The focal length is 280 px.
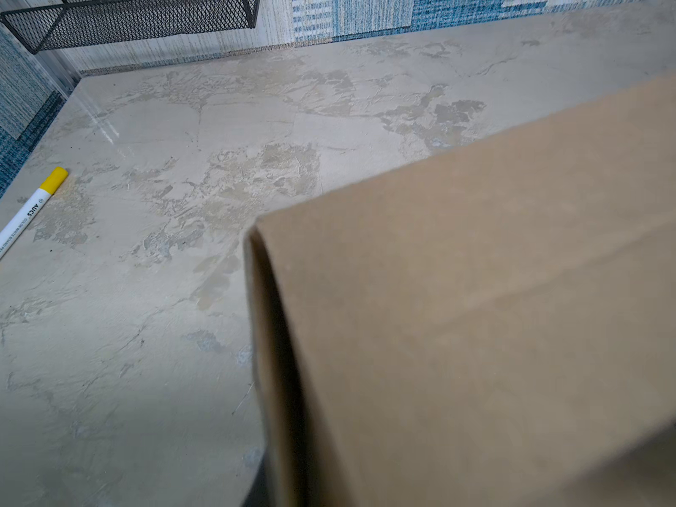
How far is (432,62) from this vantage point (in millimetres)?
421

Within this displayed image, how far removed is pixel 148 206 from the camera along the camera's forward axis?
310mm

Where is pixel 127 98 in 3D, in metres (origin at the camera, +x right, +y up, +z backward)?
(-0.343, 0.236, -0.414)

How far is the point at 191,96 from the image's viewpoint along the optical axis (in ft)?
1.339

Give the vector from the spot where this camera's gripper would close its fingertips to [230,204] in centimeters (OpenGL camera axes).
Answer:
(-11.1, 10.0, -21.4)

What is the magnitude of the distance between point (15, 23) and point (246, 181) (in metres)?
0.359

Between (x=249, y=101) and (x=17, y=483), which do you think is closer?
(x=17, y=483)

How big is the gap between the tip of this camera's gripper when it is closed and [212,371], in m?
0.168

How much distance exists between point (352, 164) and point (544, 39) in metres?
0.349

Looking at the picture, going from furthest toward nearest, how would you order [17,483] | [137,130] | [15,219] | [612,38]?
[612,38], [137,130], [15,219], [17,483]

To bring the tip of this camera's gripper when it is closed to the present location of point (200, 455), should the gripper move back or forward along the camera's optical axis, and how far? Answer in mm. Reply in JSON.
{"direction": "forward", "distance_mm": 107}

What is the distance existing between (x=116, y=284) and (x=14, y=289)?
4.62 inches

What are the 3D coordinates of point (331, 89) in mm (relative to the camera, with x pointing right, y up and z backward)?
(-13, 220, -401)

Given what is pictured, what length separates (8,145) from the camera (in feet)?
1.257

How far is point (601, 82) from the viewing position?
38.6 cm

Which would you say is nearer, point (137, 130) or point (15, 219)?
point (15, 219)

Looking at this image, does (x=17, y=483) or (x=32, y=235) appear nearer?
(x=17, y=483)

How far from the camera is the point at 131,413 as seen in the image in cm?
21.2

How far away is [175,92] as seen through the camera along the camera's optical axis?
415 millimetres

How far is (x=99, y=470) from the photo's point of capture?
0.640 feet

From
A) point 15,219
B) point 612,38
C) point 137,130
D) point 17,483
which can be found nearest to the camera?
point 17,483

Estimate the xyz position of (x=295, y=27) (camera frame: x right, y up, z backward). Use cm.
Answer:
(-7.5, 36.1, -46.8)

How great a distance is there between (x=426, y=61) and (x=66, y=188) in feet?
1.710

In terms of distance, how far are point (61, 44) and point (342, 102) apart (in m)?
0.389

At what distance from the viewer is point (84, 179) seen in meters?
0.333

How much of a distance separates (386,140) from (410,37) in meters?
0.225

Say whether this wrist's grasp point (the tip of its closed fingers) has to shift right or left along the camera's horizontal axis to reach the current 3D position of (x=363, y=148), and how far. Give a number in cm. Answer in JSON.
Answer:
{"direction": "right", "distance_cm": 4.1}
